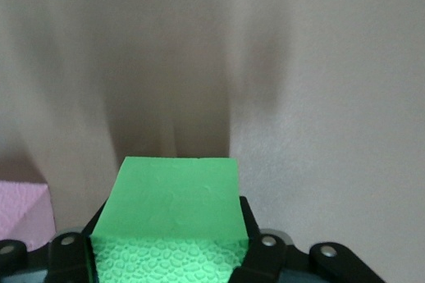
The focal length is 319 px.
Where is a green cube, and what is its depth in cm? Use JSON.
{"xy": [170, 202], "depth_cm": 13.7}
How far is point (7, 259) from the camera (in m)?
0.102
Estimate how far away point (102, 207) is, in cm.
14.2
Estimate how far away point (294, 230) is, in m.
0.204
